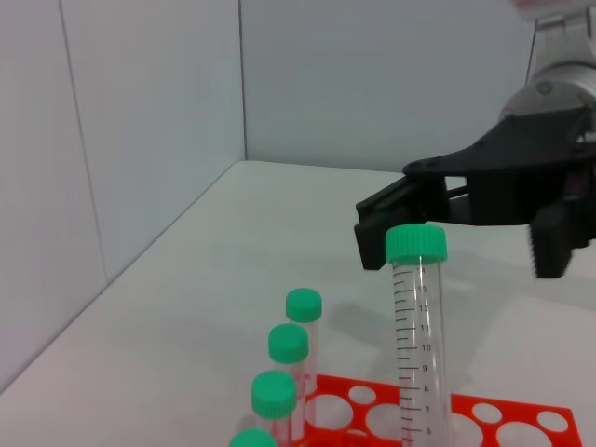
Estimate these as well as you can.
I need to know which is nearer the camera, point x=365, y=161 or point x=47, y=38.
Point x=47, y=38
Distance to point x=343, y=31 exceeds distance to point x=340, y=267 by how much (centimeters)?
17.3 centimeters
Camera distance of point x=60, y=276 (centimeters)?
46.5 centimeters
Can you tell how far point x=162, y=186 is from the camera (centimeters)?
61.2 centimeters
